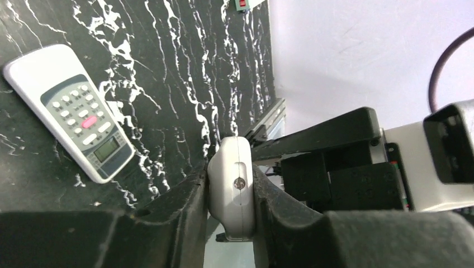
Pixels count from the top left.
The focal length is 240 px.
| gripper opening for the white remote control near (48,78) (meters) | 0.055 |
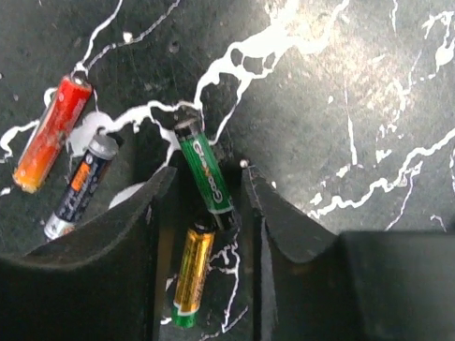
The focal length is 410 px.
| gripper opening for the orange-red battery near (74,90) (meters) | 0.010 |
